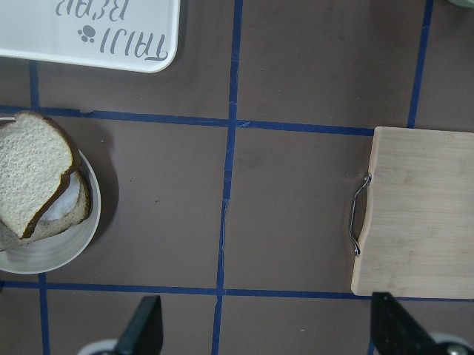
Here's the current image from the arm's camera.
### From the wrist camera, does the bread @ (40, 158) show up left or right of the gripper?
left

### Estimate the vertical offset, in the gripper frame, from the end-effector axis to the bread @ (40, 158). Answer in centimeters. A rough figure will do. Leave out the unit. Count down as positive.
-5

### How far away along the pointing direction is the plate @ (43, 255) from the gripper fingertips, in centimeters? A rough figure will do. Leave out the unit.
28

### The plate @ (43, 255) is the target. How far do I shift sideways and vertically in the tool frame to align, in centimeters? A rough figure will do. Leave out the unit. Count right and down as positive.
[-27, 8]

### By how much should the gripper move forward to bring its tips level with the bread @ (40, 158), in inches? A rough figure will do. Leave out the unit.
10

